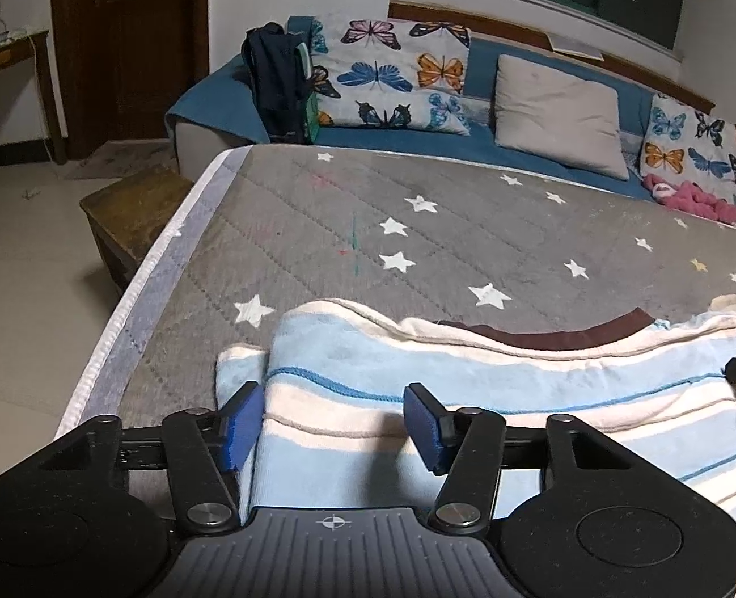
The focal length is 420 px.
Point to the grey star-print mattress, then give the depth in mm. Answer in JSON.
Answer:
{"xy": [393, 213], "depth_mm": 349}

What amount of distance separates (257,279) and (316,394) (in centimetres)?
11.8

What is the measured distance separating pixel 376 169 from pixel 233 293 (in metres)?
0.222

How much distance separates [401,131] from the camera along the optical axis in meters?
1.406

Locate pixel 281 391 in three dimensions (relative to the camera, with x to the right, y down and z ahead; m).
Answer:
(-0.035, 0.038, 0.168)

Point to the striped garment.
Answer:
(478, 400)

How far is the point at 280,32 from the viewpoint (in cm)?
102.1

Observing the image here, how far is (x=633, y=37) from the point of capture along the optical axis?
185.6 centimetres

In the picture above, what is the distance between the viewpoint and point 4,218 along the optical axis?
1362 mm

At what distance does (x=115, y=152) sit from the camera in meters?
1.866

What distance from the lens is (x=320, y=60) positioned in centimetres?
135.0

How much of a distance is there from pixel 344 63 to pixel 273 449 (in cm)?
149.3

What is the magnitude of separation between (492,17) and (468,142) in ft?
2.901

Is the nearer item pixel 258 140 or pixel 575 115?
pixel 258 140

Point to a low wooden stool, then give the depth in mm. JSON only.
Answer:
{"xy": [132, 210], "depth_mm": 791}

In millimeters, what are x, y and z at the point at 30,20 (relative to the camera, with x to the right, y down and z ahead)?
(-1632, -1391, 1237)

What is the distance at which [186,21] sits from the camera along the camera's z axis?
61.74 inches

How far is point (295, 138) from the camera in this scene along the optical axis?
1135 millimetres

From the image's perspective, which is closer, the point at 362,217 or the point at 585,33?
the point at 362,217

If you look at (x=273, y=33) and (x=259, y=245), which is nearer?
(x=259, y=245)
